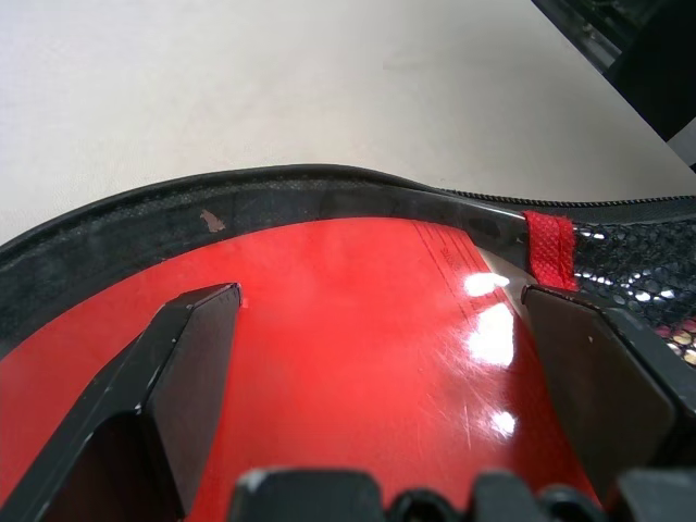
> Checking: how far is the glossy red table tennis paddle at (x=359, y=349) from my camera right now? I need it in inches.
Approx. 4.1 in
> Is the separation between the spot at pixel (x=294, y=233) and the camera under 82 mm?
No
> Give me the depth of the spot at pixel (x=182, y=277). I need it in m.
Approx. 0.113 m
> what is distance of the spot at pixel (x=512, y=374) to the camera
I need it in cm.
Approx. 10.1 cm
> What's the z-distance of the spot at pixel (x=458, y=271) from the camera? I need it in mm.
Approx. 118 mm
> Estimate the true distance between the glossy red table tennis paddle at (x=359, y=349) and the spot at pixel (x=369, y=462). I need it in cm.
Approx. 2.6 cm
